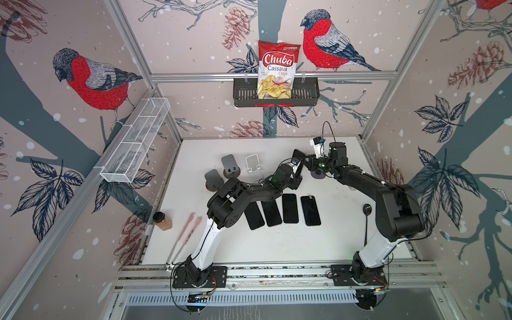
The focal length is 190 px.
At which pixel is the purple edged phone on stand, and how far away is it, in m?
(272, 216), 0.896 m
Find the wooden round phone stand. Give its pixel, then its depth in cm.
(231, 169), 101.1 cm
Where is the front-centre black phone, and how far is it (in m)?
(309, 205), 0.943 m
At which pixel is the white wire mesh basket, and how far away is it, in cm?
(121, 164), 71.6 cm
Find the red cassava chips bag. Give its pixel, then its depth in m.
(275, 80), 0.880 m
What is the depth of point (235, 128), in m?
1.235
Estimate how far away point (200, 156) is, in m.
1.174
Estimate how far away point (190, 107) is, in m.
1.110
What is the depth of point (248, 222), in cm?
88.3
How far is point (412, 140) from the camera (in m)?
0.874
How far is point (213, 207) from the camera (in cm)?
56.9
